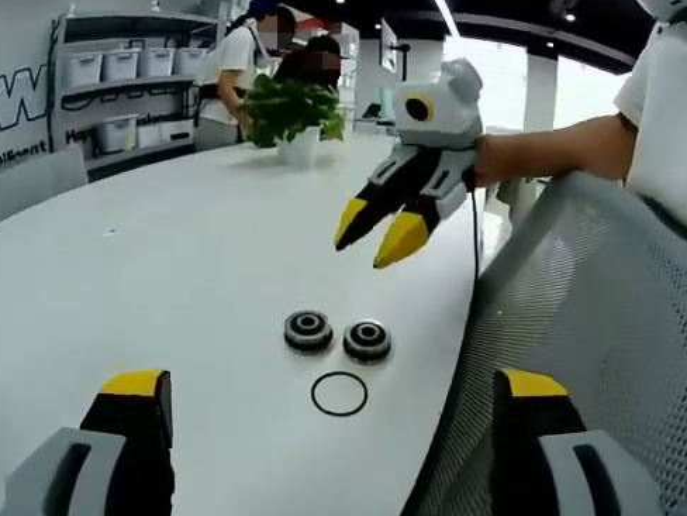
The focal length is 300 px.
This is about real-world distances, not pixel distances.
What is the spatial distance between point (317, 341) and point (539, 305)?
20.8 cm

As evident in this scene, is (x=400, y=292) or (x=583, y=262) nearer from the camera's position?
(x=583, y=262)

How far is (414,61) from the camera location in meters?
4.649

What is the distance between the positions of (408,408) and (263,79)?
0.957 meters

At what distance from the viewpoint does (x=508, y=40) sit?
369.0 centimetres

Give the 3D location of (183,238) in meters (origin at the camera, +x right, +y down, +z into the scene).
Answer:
(-0.261, -0.028, 0.438)

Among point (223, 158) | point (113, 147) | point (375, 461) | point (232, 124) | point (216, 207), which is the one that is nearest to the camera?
point (375, 461)

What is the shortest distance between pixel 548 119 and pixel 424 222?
5.788m

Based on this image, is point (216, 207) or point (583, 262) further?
point (216, 207)

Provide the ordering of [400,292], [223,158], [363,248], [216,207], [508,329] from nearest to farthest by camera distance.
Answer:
1. [508,329]
2. [400,292]
3. [363,248]
4. [216,207]
5. [223,158]

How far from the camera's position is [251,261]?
0.388 metres

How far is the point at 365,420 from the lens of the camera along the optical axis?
0.198m

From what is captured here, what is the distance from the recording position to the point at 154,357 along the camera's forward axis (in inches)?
8.92

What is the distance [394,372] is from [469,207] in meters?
0.509

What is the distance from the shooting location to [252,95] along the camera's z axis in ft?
2.718

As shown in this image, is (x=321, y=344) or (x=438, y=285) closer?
(x=321, y=344)

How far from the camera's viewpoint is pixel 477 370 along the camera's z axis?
0.805ft

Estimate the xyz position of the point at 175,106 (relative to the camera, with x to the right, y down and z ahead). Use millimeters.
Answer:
(-1678, -1471, 2338)

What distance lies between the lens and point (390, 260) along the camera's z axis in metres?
0.220

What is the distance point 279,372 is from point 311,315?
0.063 meters

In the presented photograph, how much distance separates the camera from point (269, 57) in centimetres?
125.0

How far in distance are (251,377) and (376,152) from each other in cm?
118.8

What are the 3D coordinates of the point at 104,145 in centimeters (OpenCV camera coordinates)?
(-185.2, -82.8, 163.5)
